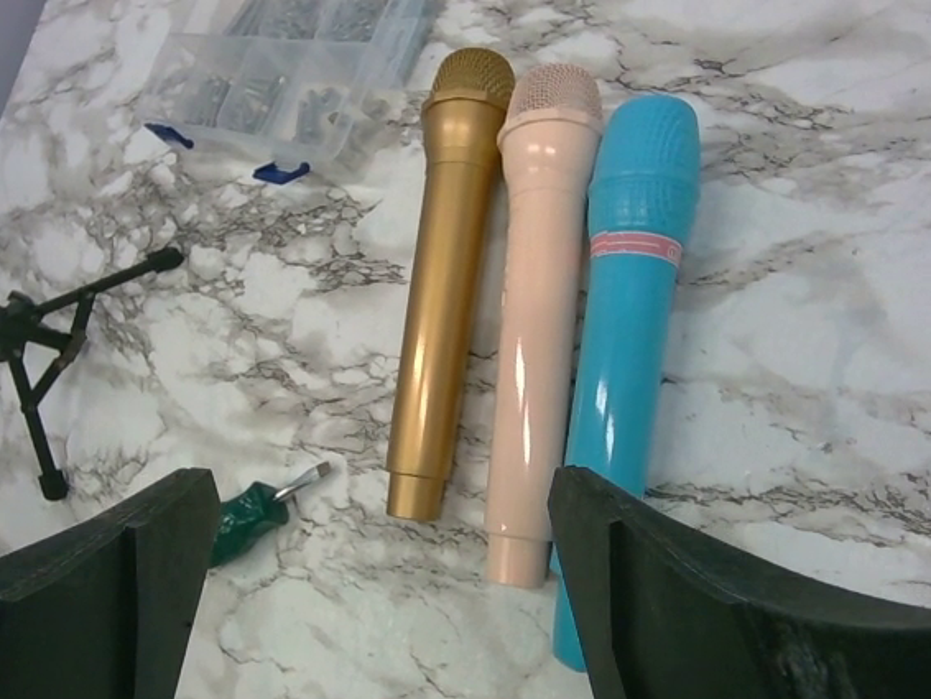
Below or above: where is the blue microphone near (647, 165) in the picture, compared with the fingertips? Above.
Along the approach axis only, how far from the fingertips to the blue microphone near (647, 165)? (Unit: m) 0.155 m.
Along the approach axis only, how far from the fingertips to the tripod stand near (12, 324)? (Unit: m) 0.242 m.
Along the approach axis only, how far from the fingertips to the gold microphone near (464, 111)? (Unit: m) 0.223 m.
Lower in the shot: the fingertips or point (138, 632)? Point (138, 632).
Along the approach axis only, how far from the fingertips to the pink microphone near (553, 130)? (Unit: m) 0.187 m.
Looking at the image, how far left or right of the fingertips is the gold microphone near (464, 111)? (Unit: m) Right by 0.034 m.
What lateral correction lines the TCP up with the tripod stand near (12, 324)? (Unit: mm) Left by 264 mm.
